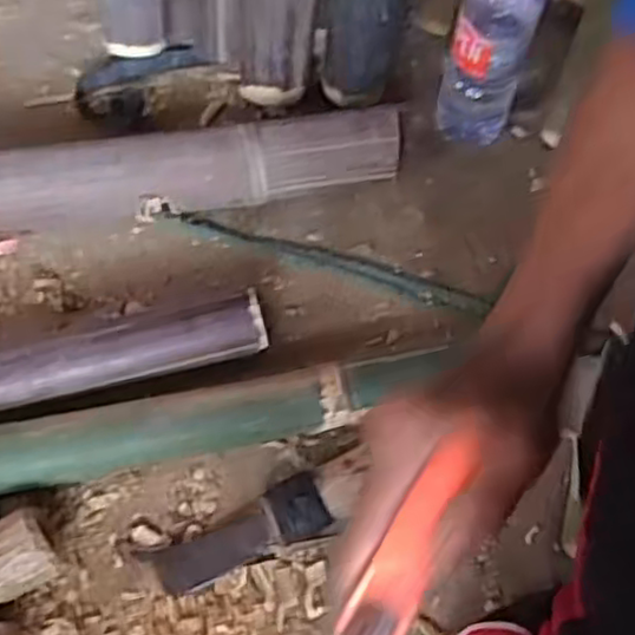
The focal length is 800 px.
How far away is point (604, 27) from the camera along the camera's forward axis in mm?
772

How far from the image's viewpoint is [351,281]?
77.9cm

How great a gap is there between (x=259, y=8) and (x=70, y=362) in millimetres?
365

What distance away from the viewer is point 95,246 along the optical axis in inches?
31.29

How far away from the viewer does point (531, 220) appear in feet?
2.711

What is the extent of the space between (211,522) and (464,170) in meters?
0.441

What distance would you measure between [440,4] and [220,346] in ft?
1.502

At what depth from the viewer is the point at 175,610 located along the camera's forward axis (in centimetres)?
62.8

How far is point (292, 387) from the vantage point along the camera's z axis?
672 millimetres

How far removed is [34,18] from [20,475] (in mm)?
555

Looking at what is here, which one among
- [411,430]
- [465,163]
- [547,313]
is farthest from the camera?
[465,163]

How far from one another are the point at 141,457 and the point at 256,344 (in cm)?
14.0

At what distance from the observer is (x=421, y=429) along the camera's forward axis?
1.227ft

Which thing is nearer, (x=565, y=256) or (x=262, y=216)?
(x=565, y=256)

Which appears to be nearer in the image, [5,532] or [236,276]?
[5,532]

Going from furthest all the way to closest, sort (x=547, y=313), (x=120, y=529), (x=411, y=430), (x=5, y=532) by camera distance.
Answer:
1. (x=120, y=529)
2. (x=5, y=532)
3. (x=547, y=313)
4. (x=411, y=430)

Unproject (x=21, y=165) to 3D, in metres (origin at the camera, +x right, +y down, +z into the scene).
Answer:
(-0.272, -0.136, 0.752)

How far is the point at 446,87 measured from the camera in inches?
33.94

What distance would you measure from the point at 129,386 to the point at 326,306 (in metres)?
0.200

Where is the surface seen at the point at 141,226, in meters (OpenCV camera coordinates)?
(-0.174, -0.087, 0.804)

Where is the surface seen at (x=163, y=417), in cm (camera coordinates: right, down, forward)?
(-12.9, 8.4, 66.3)

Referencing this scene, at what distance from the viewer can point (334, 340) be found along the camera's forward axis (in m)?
0.752

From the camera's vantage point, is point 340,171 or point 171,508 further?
point 340,171
